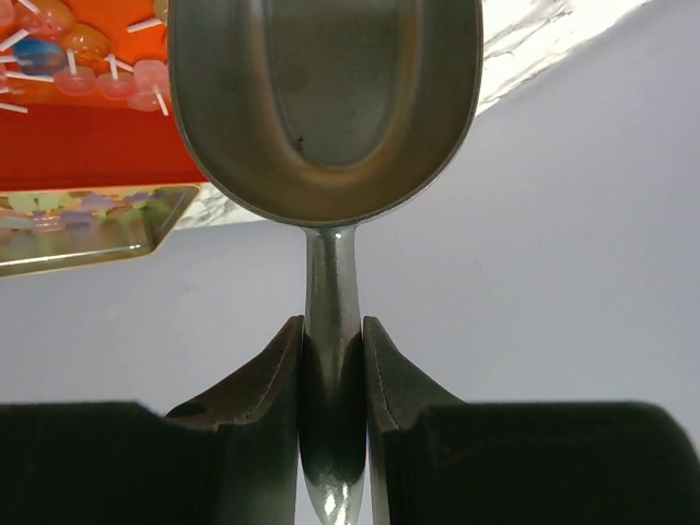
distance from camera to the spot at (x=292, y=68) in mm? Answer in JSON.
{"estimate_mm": 134}

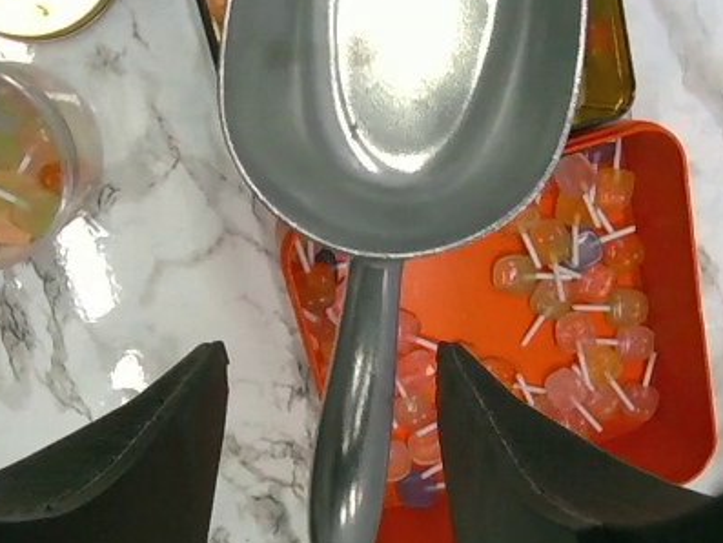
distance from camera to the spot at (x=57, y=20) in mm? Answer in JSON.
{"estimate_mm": 303}

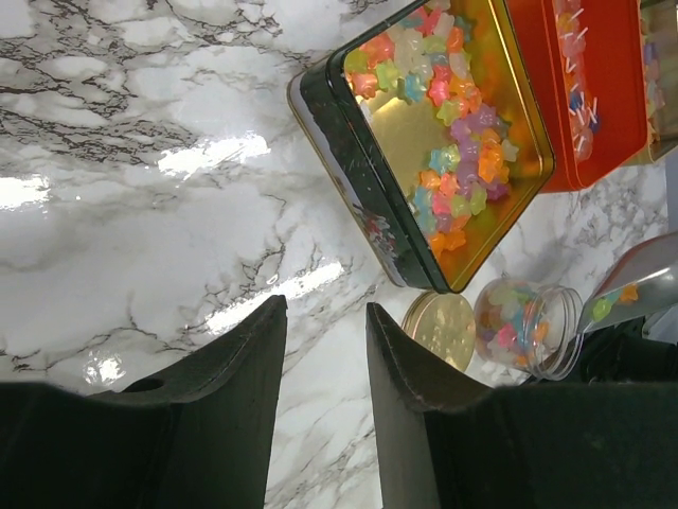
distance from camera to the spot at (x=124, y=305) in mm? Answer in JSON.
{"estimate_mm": 208}

